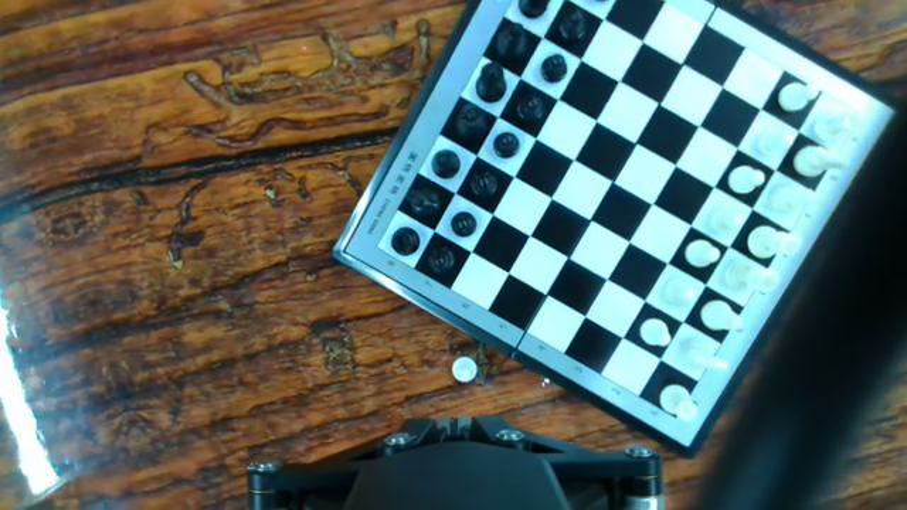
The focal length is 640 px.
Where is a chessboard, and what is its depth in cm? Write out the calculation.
Pixel: (631, 148)
Opposite edges: (433, 74), (794, 279)
Span in pixels = √((794 - 433)² + (279 - 74)²) = 415 px
Actual span ≈ 21.4 cm
Distance = focal length × actual span / span in pixels = 640 × 21.4 / 415 = 33.0 cm
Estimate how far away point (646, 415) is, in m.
0.34
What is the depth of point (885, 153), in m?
0.33
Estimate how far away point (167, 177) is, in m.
0.35
